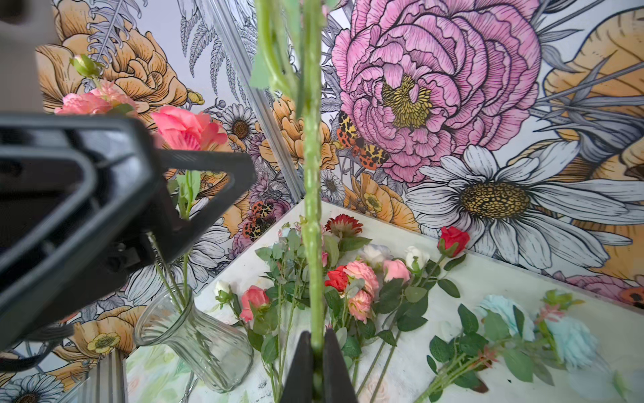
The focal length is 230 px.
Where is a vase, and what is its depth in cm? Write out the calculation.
Position in the image: (213, 347)
Opposite edges: (147, 307), (250, 368)
Span in the image = √((250 - 147)² + (368 - 307)²) = 120 px
Actual span ≈ 22.3 cm
Distance = focal length × actual span / span in the image = 230 × 22.3 / 120 = 42.7 cm
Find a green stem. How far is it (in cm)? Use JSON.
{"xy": [381, 378], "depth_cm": 37.9}
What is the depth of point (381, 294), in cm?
44.4
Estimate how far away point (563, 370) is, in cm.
31.8
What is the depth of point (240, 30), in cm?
61.3
